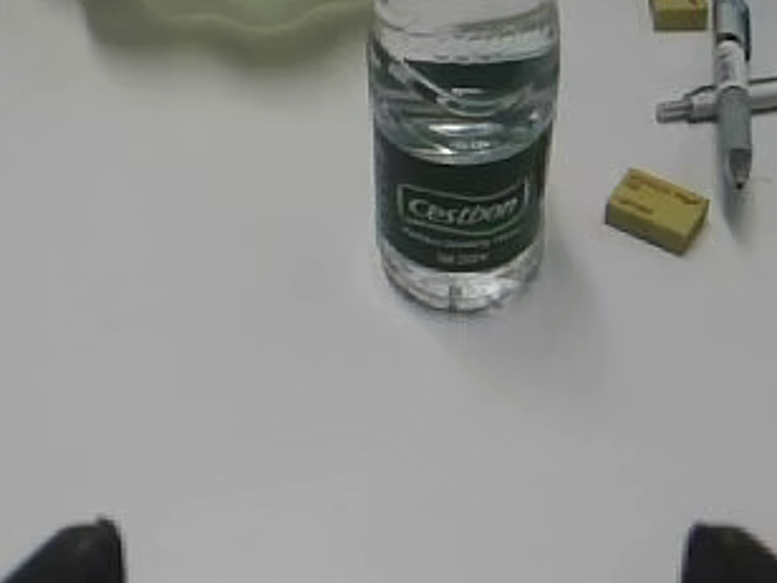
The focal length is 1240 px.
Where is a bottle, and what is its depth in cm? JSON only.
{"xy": [465, 16], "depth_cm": 34.3}
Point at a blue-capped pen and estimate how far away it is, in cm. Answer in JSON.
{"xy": [730, 16], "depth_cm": 50.5}
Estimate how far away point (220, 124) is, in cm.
50.0
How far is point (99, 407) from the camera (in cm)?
41.8
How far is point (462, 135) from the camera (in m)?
0.365
